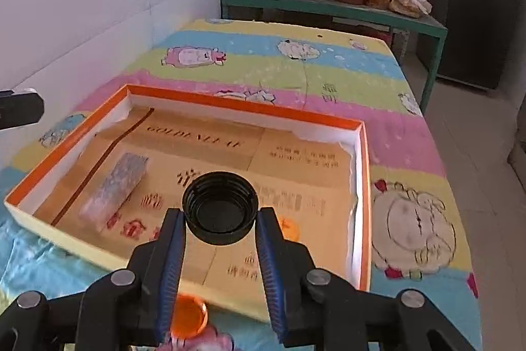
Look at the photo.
**Question:** Give me the width of the black bottle cap, please.
(A) 11.3 cm
(B) 3.0 cm
(C) 21.8 cm
(D) 5.9 cm
**Answer:** B

**Question:** Based on this photo, what's the distance between the black bottle cap at pixel (220, 204) and the orange disc at pixel (188, 316)?
(A) 38.3 cm
(B) 20.6 cm
(C) 11.1 cm
**Answer:** C

**Question:** Which is closer to where the photo was taken from, the striped cartoon cloth or the orange disc?
(A) the striped cartoon cloth
(B) the orange disc
**Answer:** B

